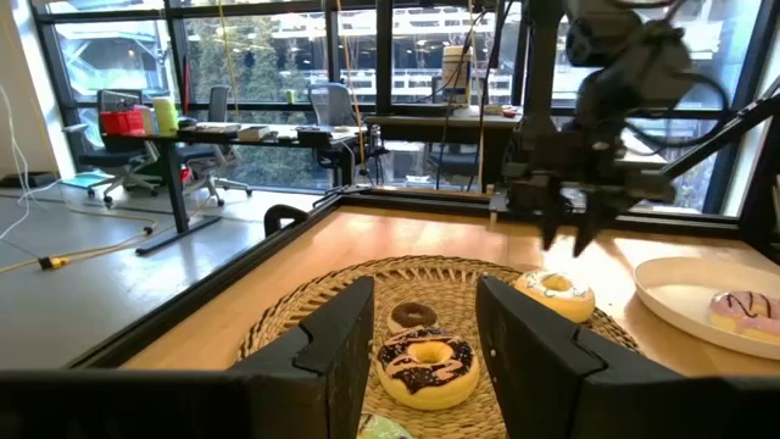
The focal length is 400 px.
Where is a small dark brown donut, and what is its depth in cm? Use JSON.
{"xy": [412, 315], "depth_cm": 43.6}
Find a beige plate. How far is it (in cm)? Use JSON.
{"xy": [678, 281], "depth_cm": 50.6}
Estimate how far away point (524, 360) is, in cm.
7.6
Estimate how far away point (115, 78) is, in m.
4.337
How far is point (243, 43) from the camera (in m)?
3.692
